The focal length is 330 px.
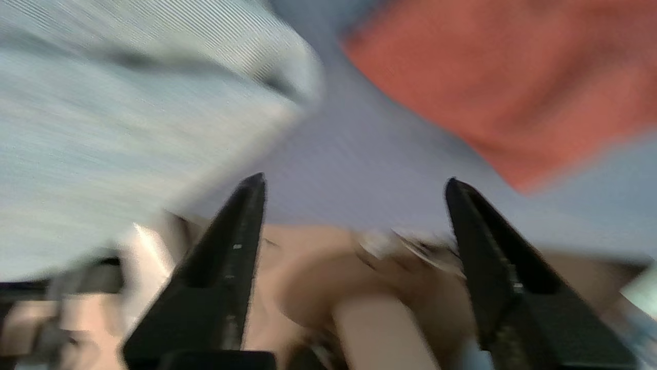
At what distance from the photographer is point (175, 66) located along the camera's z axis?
16.5 cm

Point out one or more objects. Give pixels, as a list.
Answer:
- rust-brown garment (503, 77)
- jeans (128, 118)

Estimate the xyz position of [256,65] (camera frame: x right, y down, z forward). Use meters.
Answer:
(-0.039, -0.064, 0.175)

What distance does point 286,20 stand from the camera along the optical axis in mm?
177

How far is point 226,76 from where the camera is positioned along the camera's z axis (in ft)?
0.568

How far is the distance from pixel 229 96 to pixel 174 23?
0.140 ft

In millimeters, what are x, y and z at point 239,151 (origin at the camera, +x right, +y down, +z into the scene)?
(-56, -22, 207)

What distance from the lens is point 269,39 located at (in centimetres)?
16.5

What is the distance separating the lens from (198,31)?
15.4 centimetres

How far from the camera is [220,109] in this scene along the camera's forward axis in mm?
184

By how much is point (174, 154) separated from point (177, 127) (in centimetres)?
1.9

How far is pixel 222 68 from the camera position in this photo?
17.0 cm

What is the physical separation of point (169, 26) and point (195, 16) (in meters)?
0.013

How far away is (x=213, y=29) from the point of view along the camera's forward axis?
0.154m
